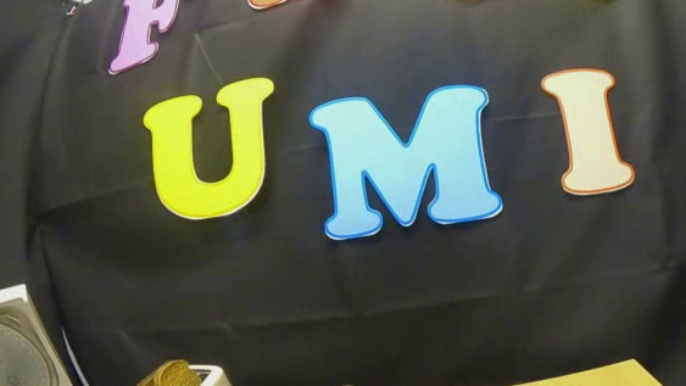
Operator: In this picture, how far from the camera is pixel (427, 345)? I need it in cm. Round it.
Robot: roughly 71cm
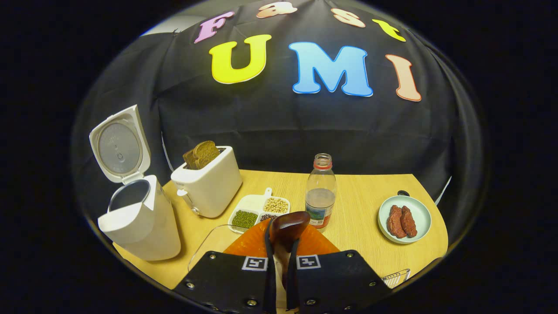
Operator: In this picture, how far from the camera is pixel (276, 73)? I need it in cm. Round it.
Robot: roughly 49cm
